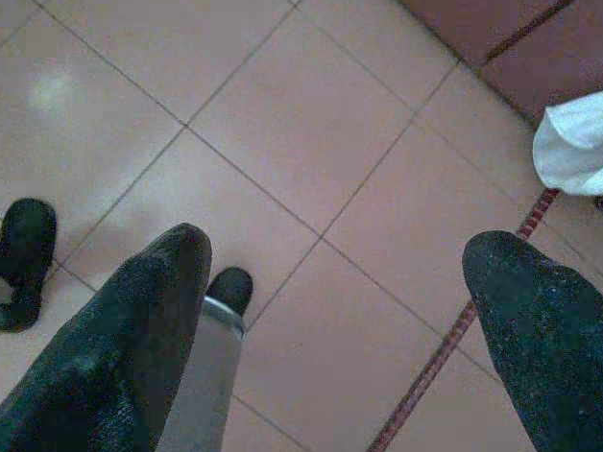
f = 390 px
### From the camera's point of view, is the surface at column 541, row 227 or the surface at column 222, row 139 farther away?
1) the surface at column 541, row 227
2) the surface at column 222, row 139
1

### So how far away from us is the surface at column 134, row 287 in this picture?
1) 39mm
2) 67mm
2

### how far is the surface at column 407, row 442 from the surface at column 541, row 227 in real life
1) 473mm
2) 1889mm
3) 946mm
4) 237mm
1

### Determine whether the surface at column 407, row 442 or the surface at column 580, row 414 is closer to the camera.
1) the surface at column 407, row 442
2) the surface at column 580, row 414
2

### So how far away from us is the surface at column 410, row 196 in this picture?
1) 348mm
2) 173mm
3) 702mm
3

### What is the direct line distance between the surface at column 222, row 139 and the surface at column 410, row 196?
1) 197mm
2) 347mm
2

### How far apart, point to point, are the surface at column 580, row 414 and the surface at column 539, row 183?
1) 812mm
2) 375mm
1

